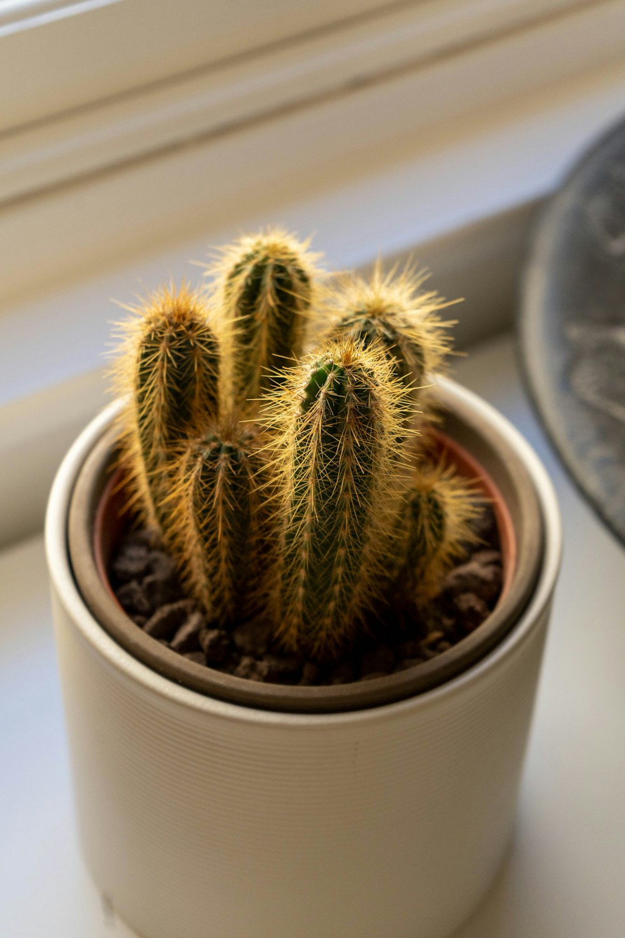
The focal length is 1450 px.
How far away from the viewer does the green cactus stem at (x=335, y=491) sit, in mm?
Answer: Looks like 287 mm.
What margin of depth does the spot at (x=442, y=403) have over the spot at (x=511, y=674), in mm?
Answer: The spot at (x=442, y=403) is farther by 53 mm.
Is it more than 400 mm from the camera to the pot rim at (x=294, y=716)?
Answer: No.
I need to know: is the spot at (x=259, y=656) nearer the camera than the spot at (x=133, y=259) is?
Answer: Yes.
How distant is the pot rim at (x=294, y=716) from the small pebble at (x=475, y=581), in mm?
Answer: Around 73 mm, point to point.
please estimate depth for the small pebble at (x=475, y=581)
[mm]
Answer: Approximately 347 mm.
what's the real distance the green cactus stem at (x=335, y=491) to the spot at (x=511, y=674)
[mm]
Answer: ~59 mm
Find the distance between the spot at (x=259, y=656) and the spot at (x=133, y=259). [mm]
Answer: 177 mm
